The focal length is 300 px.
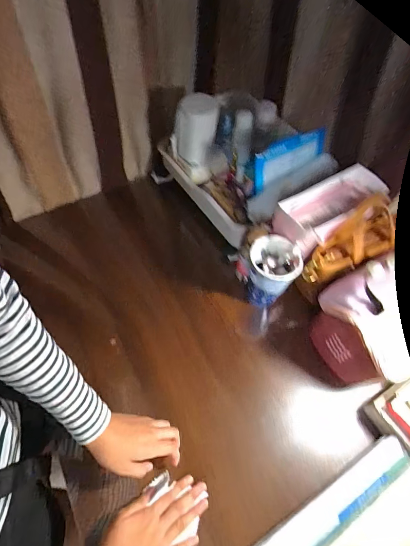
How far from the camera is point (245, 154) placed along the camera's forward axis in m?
0.677

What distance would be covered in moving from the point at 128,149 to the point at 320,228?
25.27 inches

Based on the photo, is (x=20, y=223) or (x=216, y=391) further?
(x=20, y=223)

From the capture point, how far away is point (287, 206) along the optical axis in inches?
19.86

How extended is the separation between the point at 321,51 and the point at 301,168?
0.205 metres

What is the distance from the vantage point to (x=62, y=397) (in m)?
0.380

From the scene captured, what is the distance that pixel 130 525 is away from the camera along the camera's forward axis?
426 mm

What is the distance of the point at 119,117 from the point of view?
809 mm

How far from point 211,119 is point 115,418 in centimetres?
57.1

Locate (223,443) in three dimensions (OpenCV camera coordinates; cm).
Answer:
(3.5, 32.4, 56.1)

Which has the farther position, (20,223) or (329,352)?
(20,223)

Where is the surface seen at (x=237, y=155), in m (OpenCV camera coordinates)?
(0.075, -0.271, 0.680)

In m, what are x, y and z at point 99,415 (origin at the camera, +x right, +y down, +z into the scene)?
(-0.150, 0.204, 0.420)

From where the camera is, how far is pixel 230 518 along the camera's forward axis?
1.570 ft

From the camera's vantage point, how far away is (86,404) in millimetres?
411

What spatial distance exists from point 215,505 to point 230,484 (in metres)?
0.040

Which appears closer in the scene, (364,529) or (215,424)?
(364,529)

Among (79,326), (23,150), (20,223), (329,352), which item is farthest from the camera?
(79,326)

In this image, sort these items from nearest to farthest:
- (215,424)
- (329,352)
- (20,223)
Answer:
1. (329,352)
2. (215,424)
3. (20,223)

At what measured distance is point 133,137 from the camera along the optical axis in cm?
83.0

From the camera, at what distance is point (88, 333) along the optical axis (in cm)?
92.2

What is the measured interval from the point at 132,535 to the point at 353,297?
18.59 inches

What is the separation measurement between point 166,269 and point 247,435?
540mm
